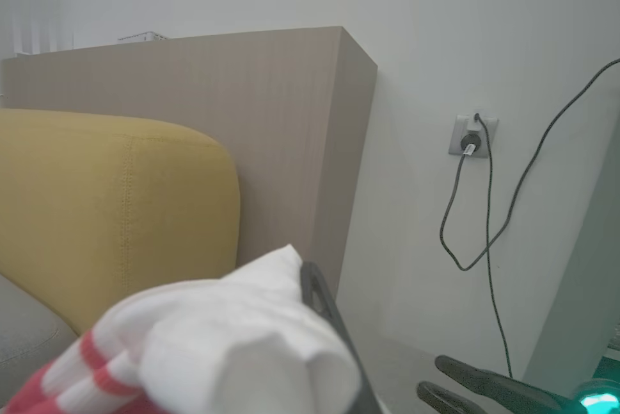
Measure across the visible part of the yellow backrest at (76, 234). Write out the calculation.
True size ≈ 40.1 cm
Opposite edges: (71, 326), (84, 114)
Apparent size = √((84 − 71)² + (326 − 114)²) = 212 px
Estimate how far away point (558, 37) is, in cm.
60.8
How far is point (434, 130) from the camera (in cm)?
76.2
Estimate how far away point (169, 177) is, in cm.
53.7
